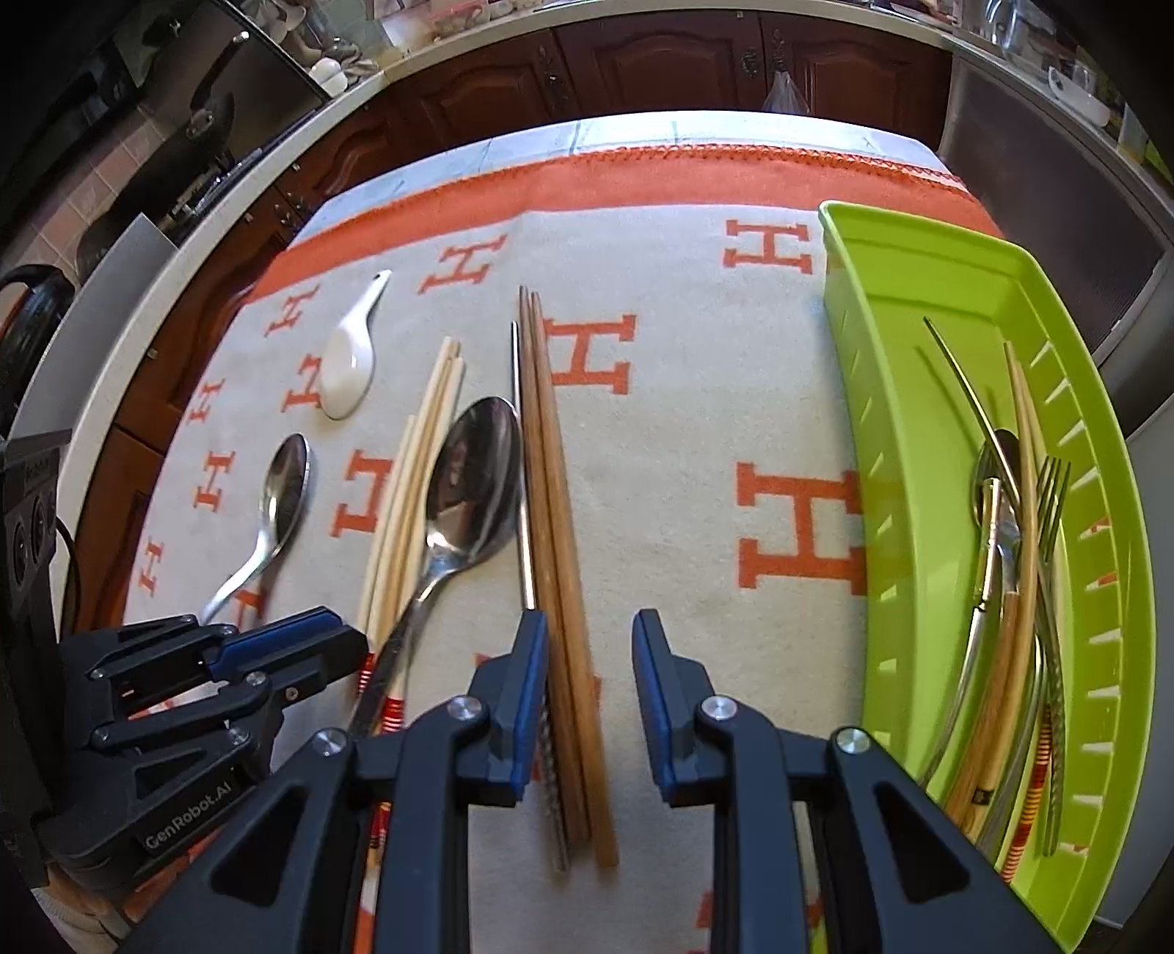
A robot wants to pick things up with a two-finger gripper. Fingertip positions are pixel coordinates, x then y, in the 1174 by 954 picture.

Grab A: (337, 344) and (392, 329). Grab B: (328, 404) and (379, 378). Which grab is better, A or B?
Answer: A

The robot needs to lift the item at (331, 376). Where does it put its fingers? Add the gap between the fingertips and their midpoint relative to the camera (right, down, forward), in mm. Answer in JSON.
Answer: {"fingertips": [[317, 370], [401, 337]], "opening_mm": 65, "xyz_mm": [-132, -87, 221]}

